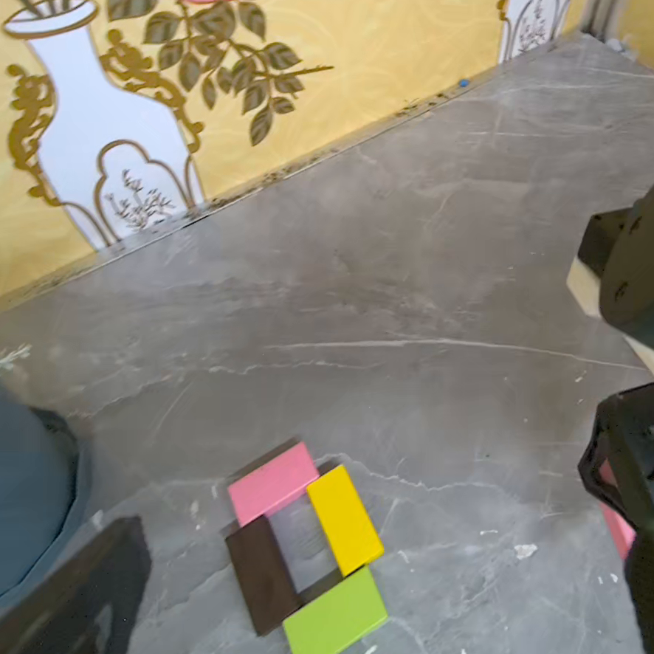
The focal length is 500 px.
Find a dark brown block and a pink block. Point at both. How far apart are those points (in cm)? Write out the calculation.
Dark brown block: at (263, 574), depth ≈ 32.0 cm
Pink block: at (277, 482), depth ≈ 35.2 cm
Gap in the image plane ≈ 4.3 cm
Depth gap = 35.2 - 32.0 = 3.2 cm
Total distance = √(gap in the image plane² + depth gap²) = √(4.3² + 3.2²) = 5.4 cm
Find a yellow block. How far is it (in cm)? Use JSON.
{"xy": [336, 500], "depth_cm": 34.3}
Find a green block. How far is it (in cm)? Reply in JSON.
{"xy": [346, 611], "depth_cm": 30.7}
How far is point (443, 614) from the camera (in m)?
0.32
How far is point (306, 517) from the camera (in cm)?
35.1
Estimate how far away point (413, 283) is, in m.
0.46
